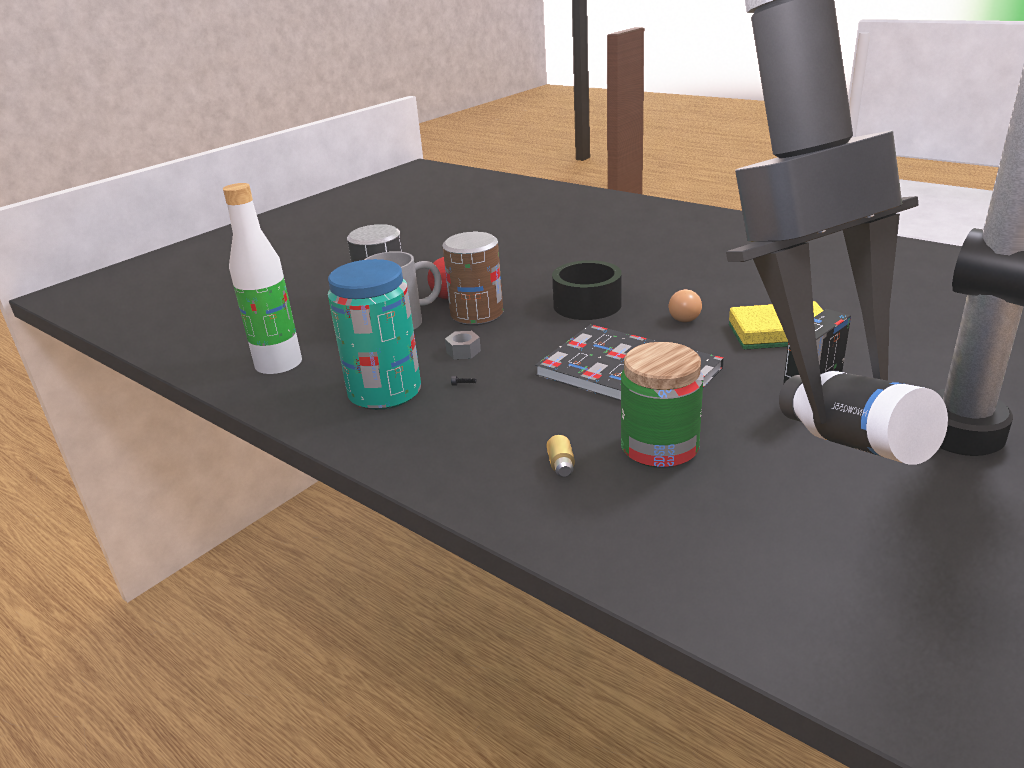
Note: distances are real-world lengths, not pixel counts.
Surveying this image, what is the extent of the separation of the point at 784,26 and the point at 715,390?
1.775 feet

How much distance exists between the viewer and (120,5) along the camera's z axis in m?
3.682

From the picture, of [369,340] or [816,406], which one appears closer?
[816,406]

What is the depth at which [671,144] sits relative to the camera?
14.415 feet

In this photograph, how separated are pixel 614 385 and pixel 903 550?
0.346m

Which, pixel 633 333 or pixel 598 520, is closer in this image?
pixel 598 520

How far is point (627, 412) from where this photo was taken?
785mm

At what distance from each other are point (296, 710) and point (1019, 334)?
121.9 cm

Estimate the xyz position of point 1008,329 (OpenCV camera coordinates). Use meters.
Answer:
(0.446, -0.049, 0.728)

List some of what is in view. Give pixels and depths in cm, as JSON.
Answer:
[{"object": "bottle", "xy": [872, 415], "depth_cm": 44.8}, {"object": "plug", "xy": [560, 455], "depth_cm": 79.2}]

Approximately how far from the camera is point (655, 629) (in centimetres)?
62.2

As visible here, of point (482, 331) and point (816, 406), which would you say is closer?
point (816, 406)

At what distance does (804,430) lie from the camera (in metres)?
0.838

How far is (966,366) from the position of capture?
758 millimetres

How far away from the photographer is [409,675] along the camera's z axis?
1418mm

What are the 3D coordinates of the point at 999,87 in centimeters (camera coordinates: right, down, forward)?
(115.1, -70.0, 191.3)

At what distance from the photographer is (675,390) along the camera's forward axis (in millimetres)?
753

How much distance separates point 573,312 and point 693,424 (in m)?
0.358
